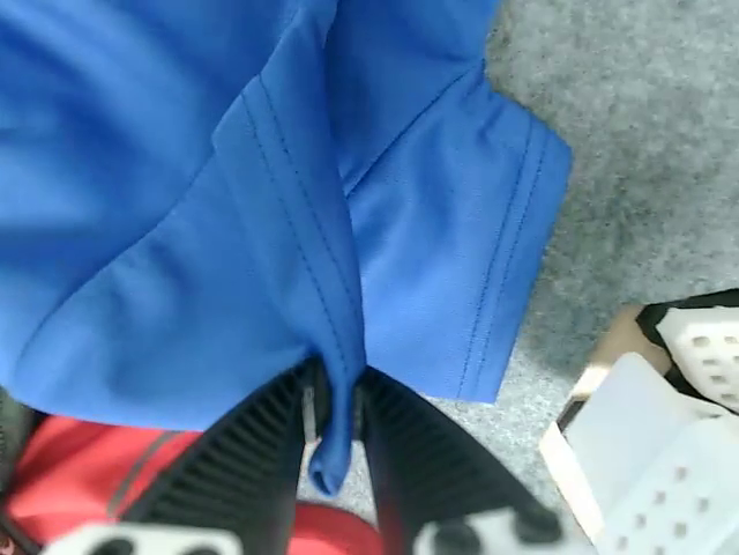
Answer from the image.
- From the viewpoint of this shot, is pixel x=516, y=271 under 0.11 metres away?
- no
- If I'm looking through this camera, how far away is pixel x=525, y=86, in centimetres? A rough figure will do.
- It's about 18 centimetres away.
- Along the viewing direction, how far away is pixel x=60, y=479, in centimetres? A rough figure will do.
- Roughly 19 centimetres from the viewpoint.
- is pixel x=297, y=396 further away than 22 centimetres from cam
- no
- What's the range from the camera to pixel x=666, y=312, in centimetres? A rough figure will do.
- Roughly 20 centimetres from the viewpoint.
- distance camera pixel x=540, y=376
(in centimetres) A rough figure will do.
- Around 21 centimetres.
